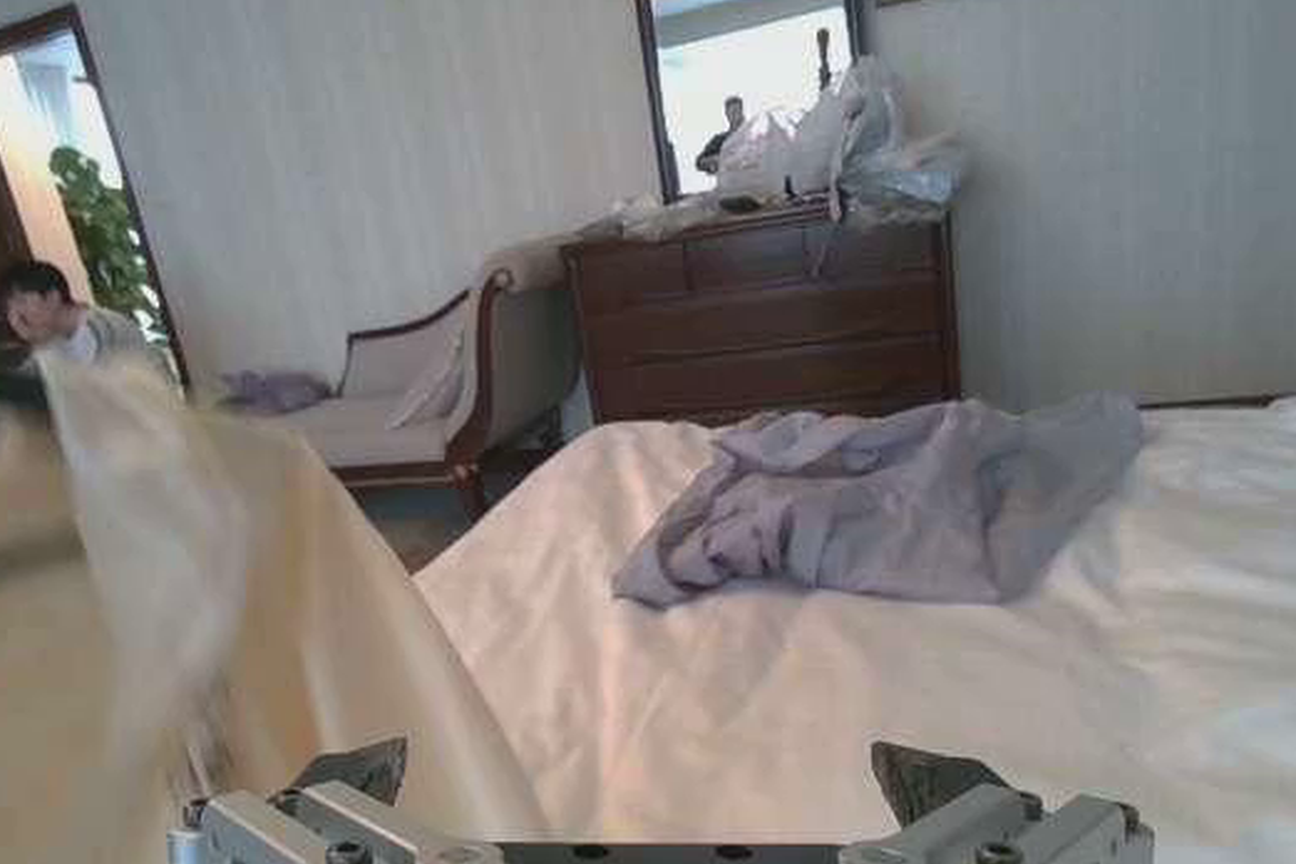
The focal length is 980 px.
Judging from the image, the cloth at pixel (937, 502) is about 18.4 inches long.
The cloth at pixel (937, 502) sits 37.9 inches from the camera.
